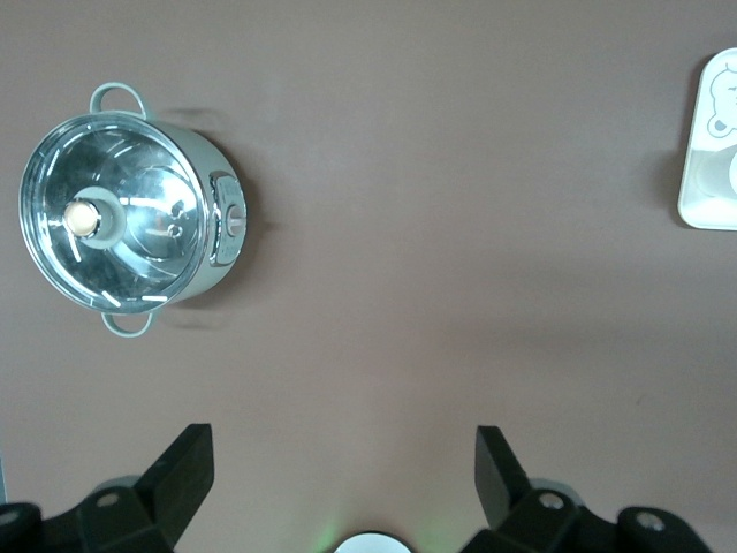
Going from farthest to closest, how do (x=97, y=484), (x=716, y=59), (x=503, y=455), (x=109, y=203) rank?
(x=97, y=484), (x=716, y=59), (x=109, y=203), (x=503, y=455)

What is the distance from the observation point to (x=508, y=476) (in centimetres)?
11.8

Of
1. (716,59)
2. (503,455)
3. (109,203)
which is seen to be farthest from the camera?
(716,59)

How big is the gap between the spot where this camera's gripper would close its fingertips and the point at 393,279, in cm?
49.0

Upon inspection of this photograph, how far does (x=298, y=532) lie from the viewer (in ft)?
2.413

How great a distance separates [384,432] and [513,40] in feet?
1.912

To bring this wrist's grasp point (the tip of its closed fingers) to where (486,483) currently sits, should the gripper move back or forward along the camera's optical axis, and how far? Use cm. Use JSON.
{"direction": "back", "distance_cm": 2.5}

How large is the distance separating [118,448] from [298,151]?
0.577 metres

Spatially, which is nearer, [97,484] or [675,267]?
[675,267]

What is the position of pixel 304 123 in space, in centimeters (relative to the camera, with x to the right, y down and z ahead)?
(-9.4, -22.0, 62.3)

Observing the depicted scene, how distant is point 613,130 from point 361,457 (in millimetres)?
594

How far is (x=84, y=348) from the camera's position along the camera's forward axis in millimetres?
717

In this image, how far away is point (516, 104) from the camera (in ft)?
1.937

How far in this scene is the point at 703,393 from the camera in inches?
24.81

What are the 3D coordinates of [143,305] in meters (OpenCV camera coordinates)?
(-0.284, 0.030, 0.552)

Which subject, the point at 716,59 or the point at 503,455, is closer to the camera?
the point at 503,455

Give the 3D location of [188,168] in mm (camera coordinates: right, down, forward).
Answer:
(-213, -130, 514)

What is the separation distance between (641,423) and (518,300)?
0.851 ft

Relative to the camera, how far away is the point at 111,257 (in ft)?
1.952

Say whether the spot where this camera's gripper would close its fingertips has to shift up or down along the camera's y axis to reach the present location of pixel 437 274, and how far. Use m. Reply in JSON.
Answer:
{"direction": "up", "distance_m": 0.072}

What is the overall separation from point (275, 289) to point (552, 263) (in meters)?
0.400

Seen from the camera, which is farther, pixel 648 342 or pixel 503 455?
pixel 648 342

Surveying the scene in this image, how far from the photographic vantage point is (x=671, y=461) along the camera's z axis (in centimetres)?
65.1

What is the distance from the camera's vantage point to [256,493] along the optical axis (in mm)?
731

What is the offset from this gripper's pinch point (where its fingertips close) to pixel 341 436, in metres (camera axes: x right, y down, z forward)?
(-0.038, 0.180, 0.534)

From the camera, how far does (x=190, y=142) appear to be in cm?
54.6

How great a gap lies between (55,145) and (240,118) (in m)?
0.227
